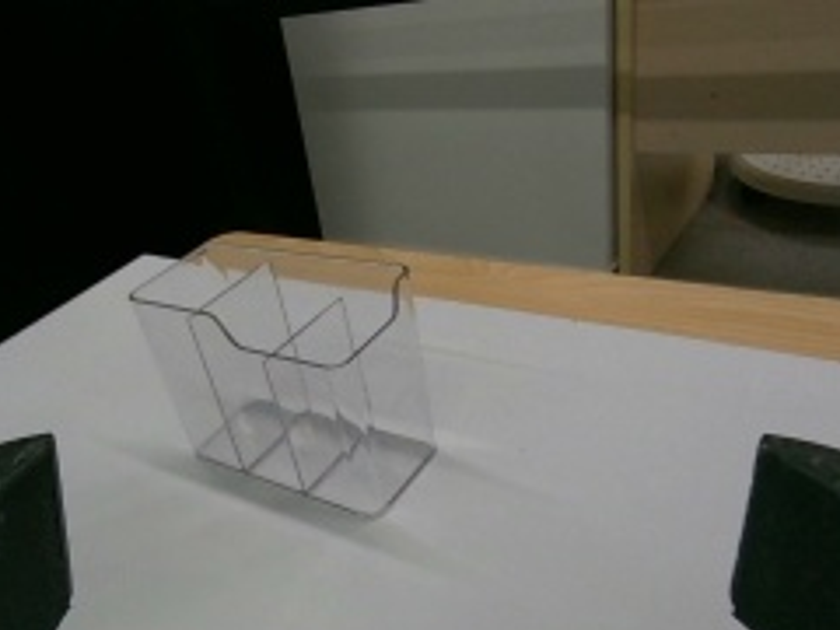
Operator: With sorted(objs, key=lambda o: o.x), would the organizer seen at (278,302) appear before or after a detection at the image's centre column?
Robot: before
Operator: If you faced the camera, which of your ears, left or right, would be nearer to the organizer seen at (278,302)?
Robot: right
